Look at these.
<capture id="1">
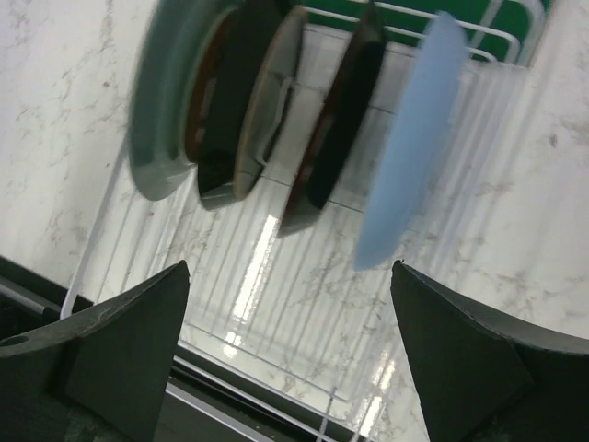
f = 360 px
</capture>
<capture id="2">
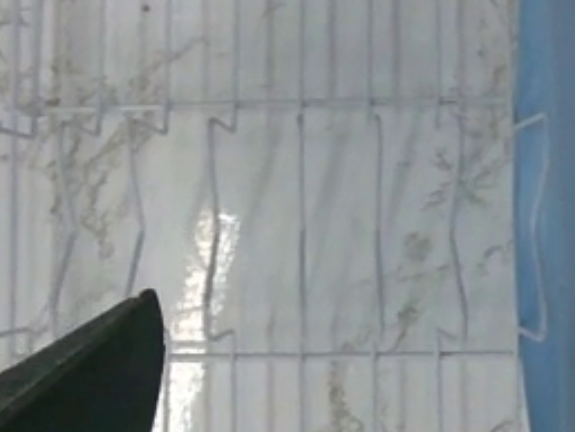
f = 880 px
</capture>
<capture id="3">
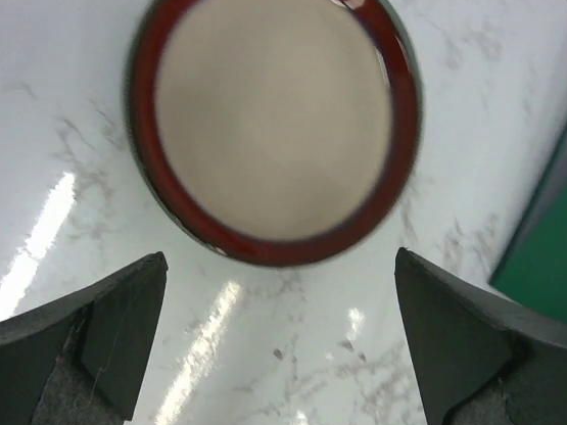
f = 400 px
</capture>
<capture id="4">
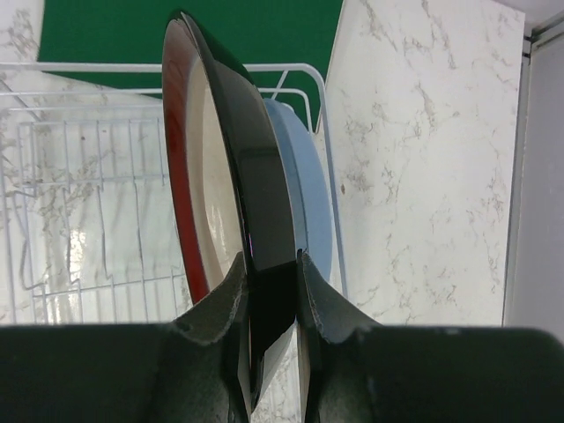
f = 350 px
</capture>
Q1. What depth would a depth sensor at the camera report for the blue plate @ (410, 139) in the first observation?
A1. 19.9 centimetres

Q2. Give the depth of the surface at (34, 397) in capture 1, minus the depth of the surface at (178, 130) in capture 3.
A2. -17.3 centimetres

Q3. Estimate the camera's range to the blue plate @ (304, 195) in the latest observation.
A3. 22.7 centimetres

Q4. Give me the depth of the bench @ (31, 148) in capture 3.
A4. 23.7 centimetres

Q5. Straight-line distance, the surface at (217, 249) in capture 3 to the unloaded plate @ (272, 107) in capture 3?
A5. 9.7 centimetres

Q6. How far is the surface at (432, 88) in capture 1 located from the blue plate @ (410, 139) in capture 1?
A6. 3.2 centimetres

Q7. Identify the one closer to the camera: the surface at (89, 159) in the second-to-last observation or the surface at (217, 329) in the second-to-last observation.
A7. the surface at (89, 159) in the second-to-last observation

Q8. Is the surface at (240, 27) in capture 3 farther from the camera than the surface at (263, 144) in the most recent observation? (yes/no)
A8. yes

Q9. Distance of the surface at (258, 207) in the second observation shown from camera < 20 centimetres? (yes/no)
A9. no

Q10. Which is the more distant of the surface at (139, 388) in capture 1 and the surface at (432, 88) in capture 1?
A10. the surface at (432, 88) in capture 1

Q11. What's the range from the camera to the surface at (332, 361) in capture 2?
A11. 40.0 centimetres

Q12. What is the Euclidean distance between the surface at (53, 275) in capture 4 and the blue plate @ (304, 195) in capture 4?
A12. 29.5 centimetres

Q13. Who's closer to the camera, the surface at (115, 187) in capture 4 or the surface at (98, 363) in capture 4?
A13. the surface at (98, 363) in capture 4

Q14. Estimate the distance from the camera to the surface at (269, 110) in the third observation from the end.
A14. 41.0 centimetres

